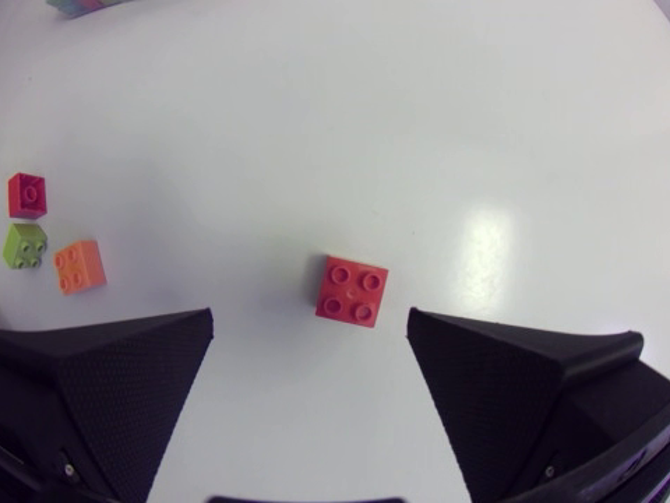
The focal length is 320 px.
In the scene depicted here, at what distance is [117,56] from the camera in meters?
0.17

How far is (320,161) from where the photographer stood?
0.18 meters

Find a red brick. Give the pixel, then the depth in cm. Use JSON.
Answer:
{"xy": [349, 291], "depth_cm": 16.1}

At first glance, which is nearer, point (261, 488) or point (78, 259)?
point (78, 259)

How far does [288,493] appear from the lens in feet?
0.60

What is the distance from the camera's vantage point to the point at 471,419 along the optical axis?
67mm

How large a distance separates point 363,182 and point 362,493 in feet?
0.72

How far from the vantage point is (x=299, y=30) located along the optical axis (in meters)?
0.17

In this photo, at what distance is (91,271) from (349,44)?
22.8 cm

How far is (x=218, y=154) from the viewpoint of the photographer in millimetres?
176

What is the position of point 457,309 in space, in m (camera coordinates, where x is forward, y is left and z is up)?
(0.180, -0.074, -0.035)

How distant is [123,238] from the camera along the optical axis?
17.7 cm

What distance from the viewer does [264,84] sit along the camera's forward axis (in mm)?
175

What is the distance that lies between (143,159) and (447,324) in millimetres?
199

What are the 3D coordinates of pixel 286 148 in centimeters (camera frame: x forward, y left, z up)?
(17.6, 2.8, 6.0)

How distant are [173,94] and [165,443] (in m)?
0.20
